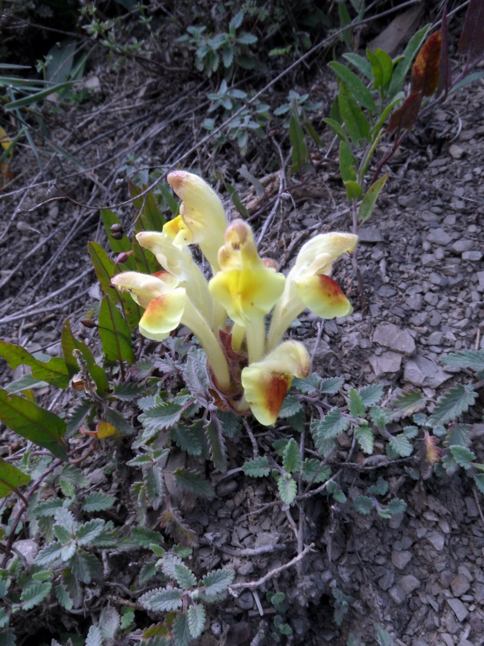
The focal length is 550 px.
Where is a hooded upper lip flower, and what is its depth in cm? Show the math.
Location: (246, 285)
Endpoints: (234, 221), (259, 358)
Size in the image = √((259 − 234)² + (358 − 221)²) = 139 px
Actual size ≈ 2.8 cm
Depth = focal length × actual size ÷ size in the image = 550 × 2.8 ÷ 139 = 11.1 cm
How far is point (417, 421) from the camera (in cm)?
13.7
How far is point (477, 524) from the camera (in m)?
0.13
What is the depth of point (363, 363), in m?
0.15
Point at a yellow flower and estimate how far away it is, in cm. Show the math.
Location: (312, 283)
Endpoints: (270, 349), (343, 233)
Size in the image = √((343 − 270)² + (349 − 233)²) = 137 px
Actual size ≈ 3.1 cm
Depth = focal length × actual size ÷ size in the image = 550 × 3.1 ÷ 137 = 12.4 cm
